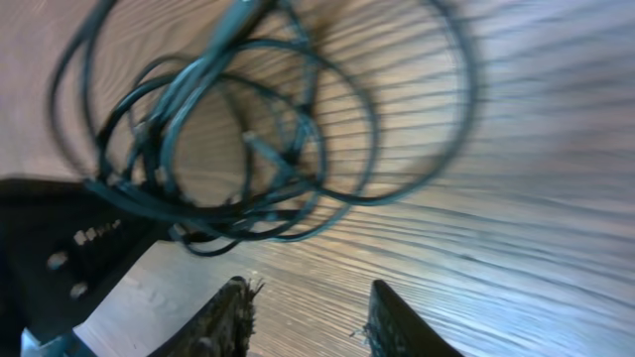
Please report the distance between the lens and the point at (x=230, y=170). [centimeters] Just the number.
25
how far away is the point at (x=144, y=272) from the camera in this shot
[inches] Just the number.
16
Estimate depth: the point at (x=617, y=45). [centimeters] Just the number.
11
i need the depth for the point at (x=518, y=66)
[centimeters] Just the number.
13
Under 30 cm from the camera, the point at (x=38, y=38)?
no
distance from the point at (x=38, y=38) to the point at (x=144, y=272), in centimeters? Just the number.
36
